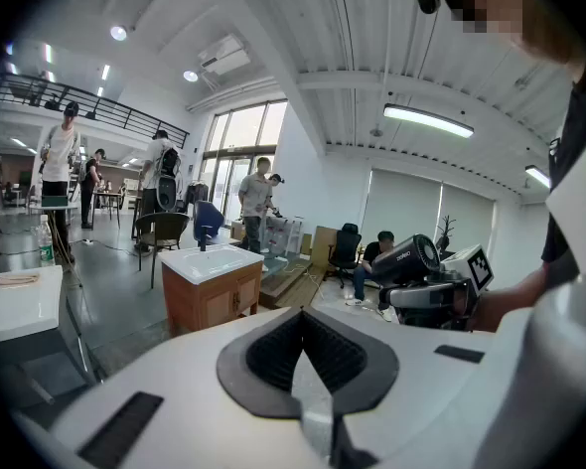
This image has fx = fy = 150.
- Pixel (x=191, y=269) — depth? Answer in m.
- Roughly 0.69 metres from the viewpoint.
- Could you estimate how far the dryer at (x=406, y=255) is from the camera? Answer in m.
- Maybe 0.20 metres.
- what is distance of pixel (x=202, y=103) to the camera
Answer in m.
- 4.01 metres or so.
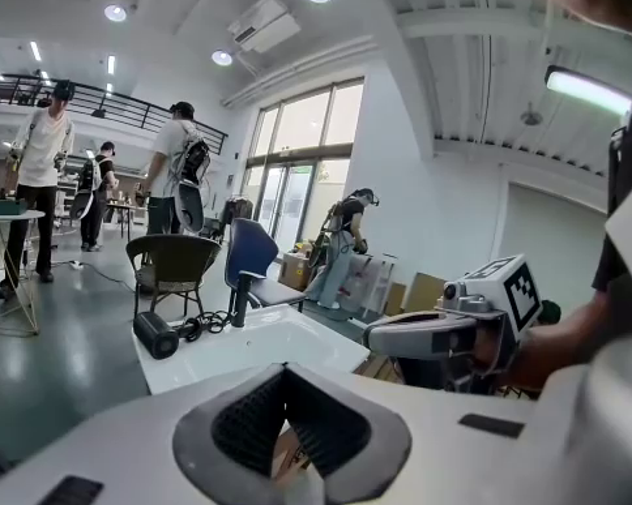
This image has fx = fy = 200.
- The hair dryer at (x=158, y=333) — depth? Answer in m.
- Roughly 0.31 metres from the viewpoint.
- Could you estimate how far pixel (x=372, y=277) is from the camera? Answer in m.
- Maybe 2.59 metres.
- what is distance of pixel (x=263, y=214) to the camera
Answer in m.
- 4.85 metres or so.
